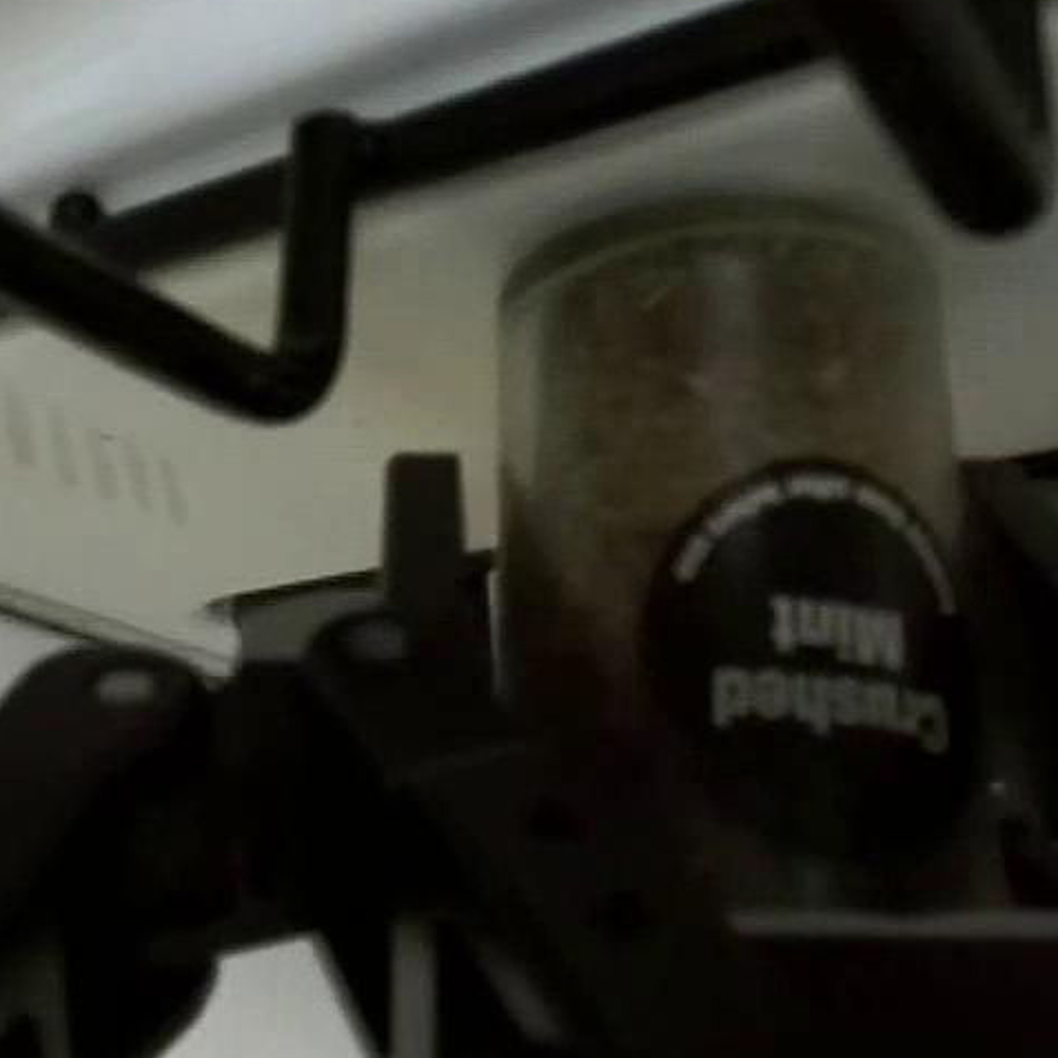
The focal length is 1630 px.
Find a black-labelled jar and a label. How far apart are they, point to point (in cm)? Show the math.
Black-labelled jar: pixel (733, 515), depth: about 13.7 cm
Label: pixel (801, 648), depth: about 13.1 cm
Gap across the image: about 1.1 cm
Depth gap = 13.7 - 13.1 = 0.6 cm
Distance = sqrt(gap across the image^2 + depth gap^2) = sqrt(1.1^2 + 0.6^2) = 1.3 cm
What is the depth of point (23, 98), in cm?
17.1
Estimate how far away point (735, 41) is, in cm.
13.3
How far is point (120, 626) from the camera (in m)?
0.299
